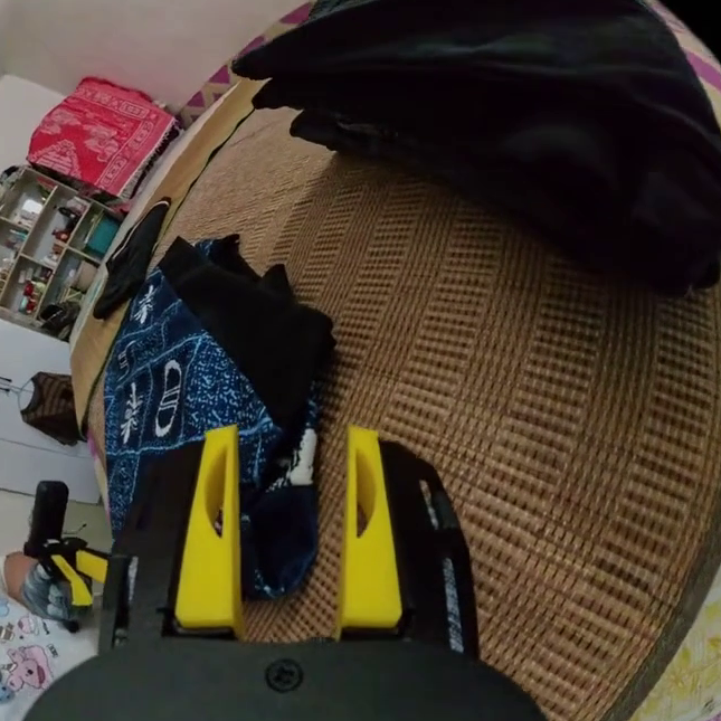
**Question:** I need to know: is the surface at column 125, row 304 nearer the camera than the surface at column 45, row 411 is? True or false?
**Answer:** True.

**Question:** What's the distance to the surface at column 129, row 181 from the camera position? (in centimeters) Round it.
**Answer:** 193 cm.

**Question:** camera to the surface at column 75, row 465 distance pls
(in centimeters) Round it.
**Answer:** 183 cm.

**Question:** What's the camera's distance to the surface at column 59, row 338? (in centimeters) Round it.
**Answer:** 168 cm.

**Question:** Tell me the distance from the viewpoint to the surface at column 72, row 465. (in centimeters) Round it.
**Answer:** 181 cm.

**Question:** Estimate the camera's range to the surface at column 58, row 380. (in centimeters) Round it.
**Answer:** 165 cm.

